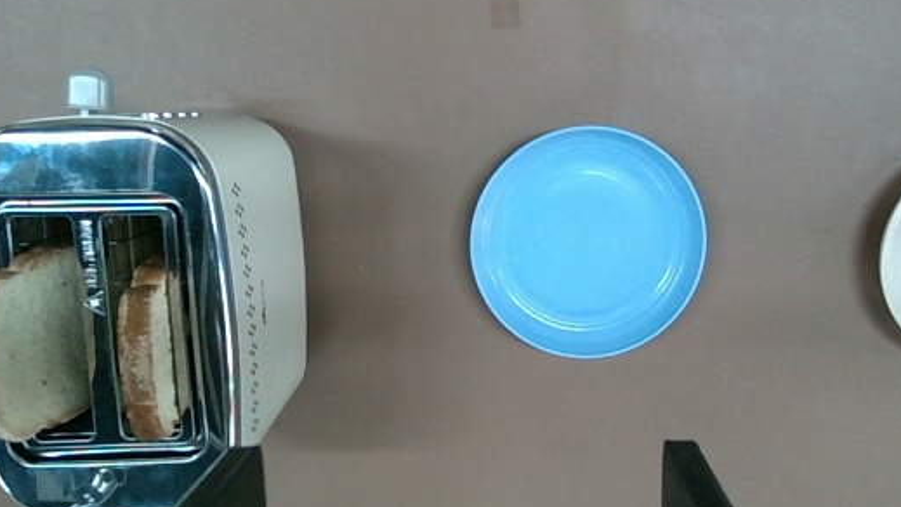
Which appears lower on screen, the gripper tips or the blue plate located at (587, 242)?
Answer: The gripper tips are lower in the image.
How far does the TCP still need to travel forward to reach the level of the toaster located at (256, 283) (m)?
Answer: Roughly 0.280 m.
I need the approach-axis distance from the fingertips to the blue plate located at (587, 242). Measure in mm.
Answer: Looks like 413 mm.
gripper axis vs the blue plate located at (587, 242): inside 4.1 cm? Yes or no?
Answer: no
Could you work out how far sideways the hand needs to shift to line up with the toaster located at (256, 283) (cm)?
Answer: Should be 15.9 cm left.
